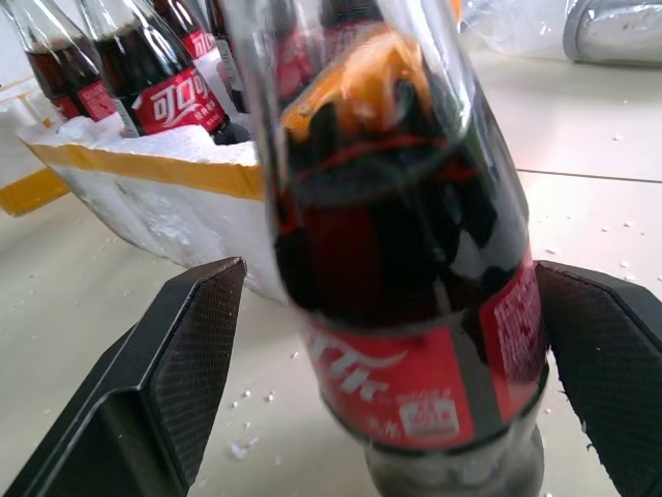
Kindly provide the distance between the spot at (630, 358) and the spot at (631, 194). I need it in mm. around 180 mm
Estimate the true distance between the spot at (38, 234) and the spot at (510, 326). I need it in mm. around 438 mm
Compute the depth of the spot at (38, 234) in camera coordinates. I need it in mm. around 383 mm
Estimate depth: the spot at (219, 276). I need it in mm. around 84 mm
